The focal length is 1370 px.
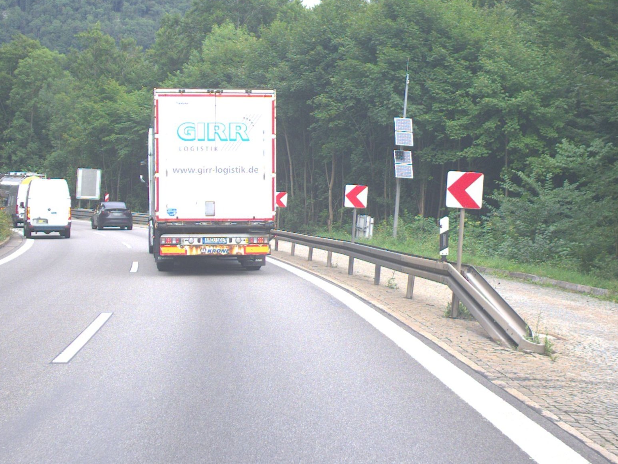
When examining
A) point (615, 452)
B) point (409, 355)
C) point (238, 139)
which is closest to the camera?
point (615, 452)

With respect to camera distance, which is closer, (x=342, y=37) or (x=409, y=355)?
(x=409, y=355)

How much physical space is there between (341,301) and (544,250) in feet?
86.1

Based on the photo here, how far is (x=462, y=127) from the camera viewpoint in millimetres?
66876

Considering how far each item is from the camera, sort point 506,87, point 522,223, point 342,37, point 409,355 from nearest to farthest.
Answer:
point 409,355 < point 522,223 < point 506,87 < point 342,37

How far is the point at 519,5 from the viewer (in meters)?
79.2

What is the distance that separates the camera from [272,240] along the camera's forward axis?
92.3ft

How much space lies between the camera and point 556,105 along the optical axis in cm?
6772

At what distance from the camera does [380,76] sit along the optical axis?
70308 mm

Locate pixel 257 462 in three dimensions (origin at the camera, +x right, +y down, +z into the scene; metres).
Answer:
(-0.31, 1.38, 8.32)

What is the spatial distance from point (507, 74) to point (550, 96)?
2326 millimetres

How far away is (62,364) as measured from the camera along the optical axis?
13.4 m

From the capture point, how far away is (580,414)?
34.7 feet

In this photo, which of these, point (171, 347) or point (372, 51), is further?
point (372, 51)

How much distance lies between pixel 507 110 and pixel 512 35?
5.48 m

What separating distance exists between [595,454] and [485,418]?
162cm

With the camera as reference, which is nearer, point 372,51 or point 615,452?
point 615,452

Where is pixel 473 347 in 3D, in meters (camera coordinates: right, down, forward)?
(1.82, 1.27, 15.21)

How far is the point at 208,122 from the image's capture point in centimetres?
2803

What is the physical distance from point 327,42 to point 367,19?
643 centimetres

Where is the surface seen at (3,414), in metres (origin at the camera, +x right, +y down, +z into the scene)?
(-2.26, 1.34, 10.14)

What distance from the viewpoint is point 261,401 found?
10874mm

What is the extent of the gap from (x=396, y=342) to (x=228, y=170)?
513 inches
